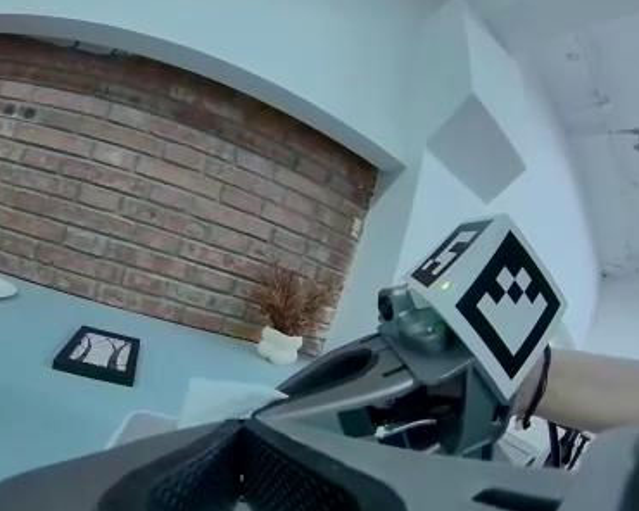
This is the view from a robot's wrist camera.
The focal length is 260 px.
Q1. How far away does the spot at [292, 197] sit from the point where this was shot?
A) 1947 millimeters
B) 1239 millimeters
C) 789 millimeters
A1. C) 789 millimeters

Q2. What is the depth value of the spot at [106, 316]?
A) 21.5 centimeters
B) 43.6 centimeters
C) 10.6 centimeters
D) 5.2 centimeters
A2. B) 43.6 centimeters

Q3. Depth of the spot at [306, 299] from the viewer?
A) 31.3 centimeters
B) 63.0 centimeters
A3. B) 63.0 centimeters

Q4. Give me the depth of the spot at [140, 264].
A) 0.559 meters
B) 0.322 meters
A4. A) 0.559 meters

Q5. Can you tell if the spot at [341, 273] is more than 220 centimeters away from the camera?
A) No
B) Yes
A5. A) No

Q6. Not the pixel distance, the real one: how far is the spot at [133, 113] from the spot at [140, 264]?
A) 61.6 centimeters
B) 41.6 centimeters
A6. B) 41.6 centimeters

